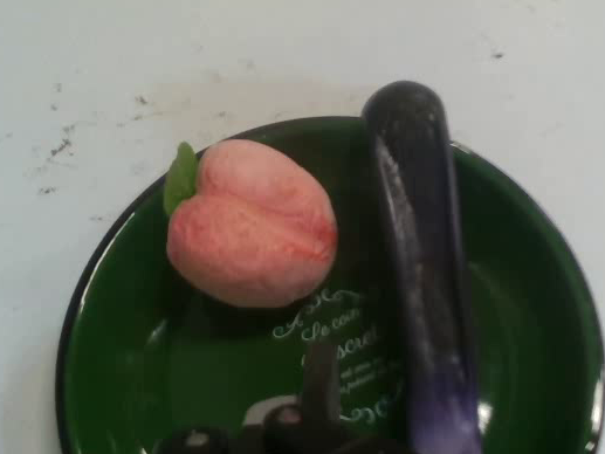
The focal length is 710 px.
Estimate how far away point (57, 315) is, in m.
0.328
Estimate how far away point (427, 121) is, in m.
0.297
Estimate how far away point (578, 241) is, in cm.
34.8
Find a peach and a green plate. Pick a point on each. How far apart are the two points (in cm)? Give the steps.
Peach: at (254, 239), depth: about 29.1 cm
Green plate: at (157, 360), depth: about 31.1 cm
Offset in the image plane: about 7.0 cm
Depth offset = 31.1 - 29.1 = 2.0 cm
Straight-line distance = sqrt(offset in the image plane^2 + depth offset^2) = sqrt(7.0^2 + 2.0^2) = 7.3 cm
